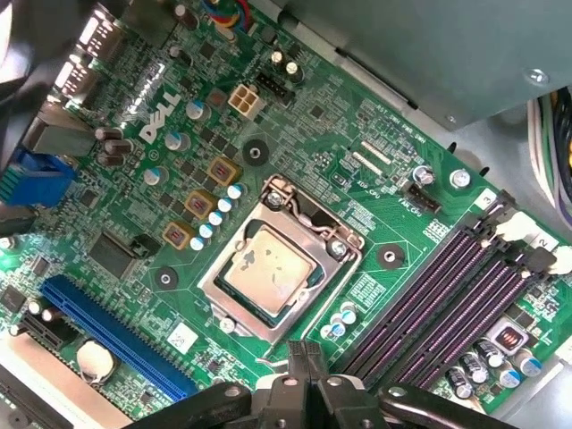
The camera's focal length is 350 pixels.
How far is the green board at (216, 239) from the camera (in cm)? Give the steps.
Physical span ≈ 15.7 cm
Opposite edges: (146, 341), (337, 68)
Span in the image = √((337 − 146)² + (341 − 68)²) = 333 px
Distance from the camera = focal length × physical span / span in the image = 350 × 15.7 / 333 = 16.5 cm
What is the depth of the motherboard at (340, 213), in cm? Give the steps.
Physical span ≈ 22.1 cm
Opposite edges: (28, 213), (525, 213)
Span in the image = 525 − 28 = 497 px
Distance from the camera = focal length × physical span / span in the image = 350 × 22.1 / 497 = 15.6 cm
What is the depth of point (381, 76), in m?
0.15
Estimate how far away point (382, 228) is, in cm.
15.3
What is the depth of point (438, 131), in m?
0.15
